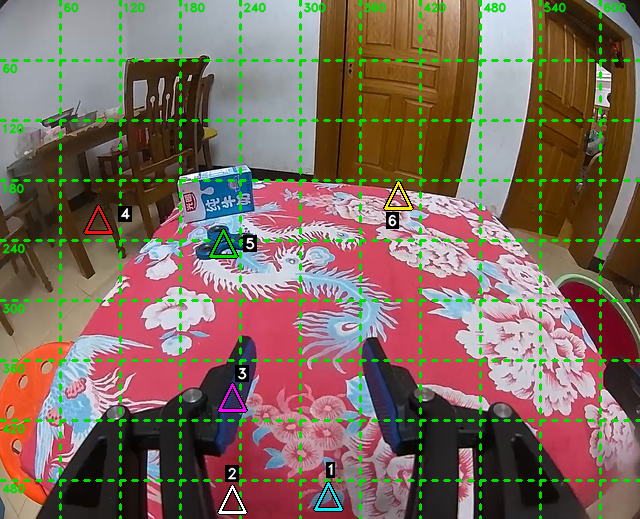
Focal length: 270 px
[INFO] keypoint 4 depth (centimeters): 159.9
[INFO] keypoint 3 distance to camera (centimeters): 7.8
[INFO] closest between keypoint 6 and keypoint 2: keypoint 2
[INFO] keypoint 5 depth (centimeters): 30.6
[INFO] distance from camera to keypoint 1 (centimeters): 11.0
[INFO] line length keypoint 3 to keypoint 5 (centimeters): 25.1
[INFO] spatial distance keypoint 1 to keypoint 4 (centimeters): 232.4
